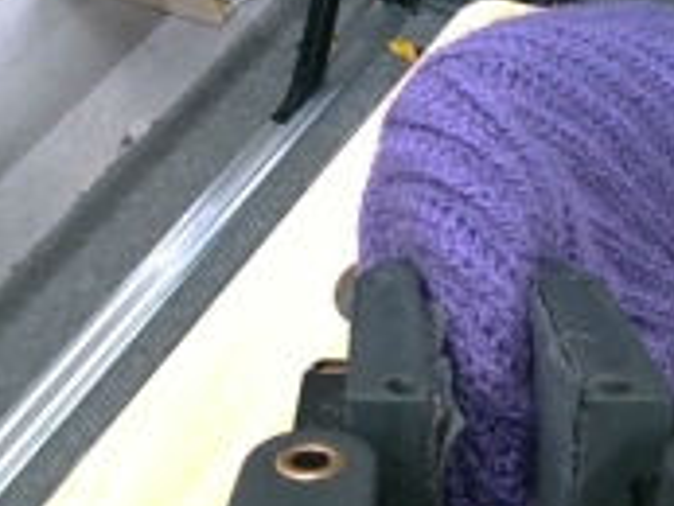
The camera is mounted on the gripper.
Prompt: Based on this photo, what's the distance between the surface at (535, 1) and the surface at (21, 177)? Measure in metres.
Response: Approximately 0.947 metres

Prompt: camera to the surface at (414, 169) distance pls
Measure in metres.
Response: Approximately 0.116 metres

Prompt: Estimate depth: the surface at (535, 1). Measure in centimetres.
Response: Approximately 145.8 centimetres

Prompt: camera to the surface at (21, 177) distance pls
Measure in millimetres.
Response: Approximately 1510 millimetres

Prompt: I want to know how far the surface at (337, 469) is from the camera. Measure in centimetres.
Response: Approximately 6.9 centimetres

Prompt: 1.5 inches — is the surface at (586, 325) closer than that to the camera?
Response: No

